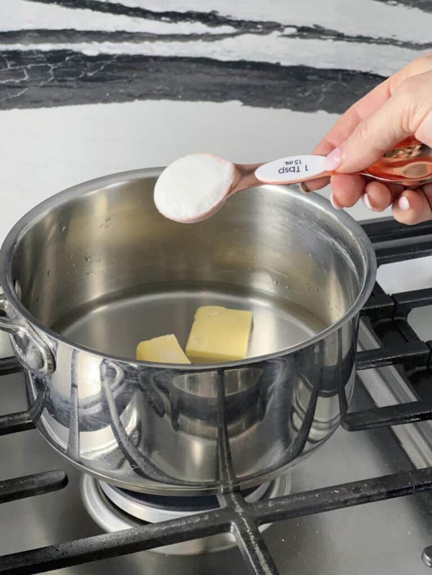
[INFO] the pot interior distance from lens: 757mm
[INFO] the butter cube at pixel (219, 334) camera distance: 705mm
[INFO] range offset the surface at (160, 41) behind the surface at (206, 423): 187mm
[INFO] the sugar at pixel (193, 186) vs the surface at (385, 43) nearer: the sugar at pixel (193, 186)
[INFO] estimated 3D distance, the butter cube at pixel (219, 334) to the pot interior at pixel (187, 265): 69mm
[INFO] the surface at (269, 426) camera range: 566mm
